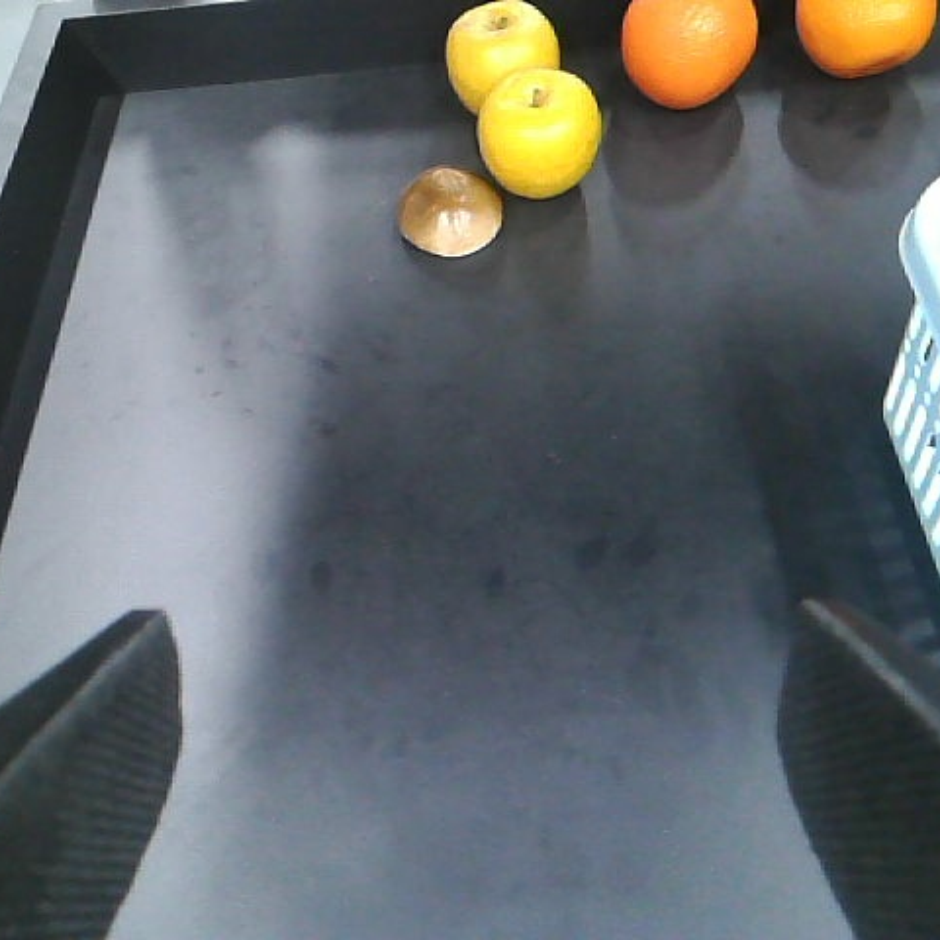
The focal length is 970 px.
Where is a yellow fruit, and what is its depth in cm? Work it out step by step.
Pixel: (539, 122)
Opposite edges: (539, 69), (539, 198)
Apparent span = 198 − 69 = 129 px
Physical span ≈ 8.1 cm
Distance from the camera = focal length × physical span ÷ apparent span = 970 × 8.1 ÷ 129 = 60.9 cm
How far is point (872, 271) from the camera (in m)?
0.596
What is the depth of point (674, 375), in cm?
56.3
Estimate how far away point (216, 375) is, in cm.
58.7
